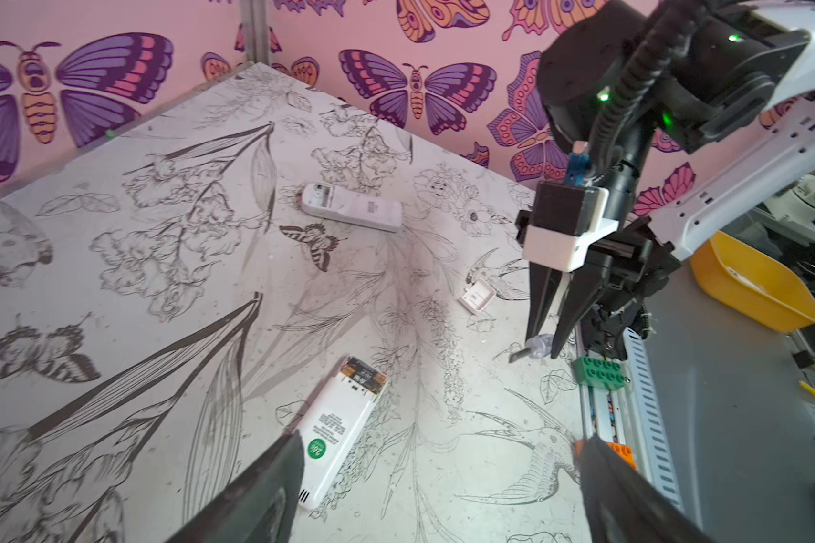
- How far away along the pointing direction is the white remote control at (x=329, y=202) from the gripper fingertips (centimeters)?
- Only counting the approach direction, the white remote control at (x=329, y=202) is forward of the fingertip plane by 40.4 cm.
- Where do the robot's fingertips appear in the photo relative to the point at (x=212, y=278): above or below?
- In the photo, the robot's fingertips are below the point at (x=212, y=278).
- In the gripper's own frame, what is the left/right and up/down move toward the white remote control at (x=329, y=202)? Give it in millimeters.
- The in-plane displacement from the gripper axis to the white remote control at (x=329, y=202) amounts to 155 mm left and 38 mm down.
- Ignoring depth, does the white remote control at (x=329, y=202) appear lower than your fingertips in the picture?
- No.
